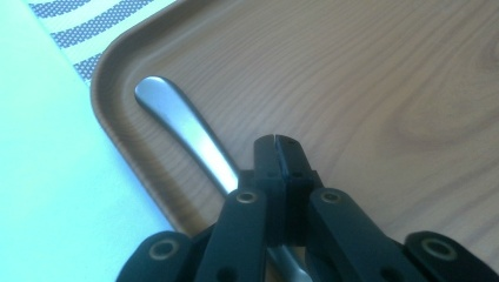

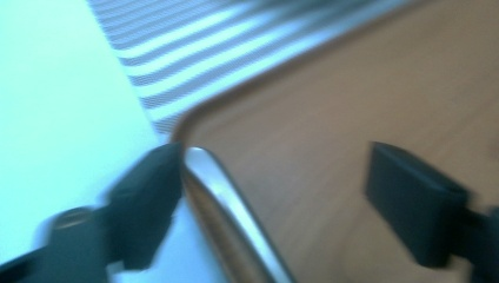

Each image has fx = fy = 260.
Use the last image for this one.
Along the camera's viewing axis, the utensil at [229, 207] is 14.0 centimetres out.
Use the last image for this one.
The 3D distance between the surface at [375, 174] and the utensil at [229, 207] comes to 8.0 centimetres.
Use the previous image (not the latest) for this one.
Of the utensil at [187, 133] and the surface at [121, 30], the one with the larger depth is the surface at [121, 30].
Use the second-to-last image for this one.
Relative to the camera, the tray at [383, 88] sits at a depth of 12.8 centimetres.
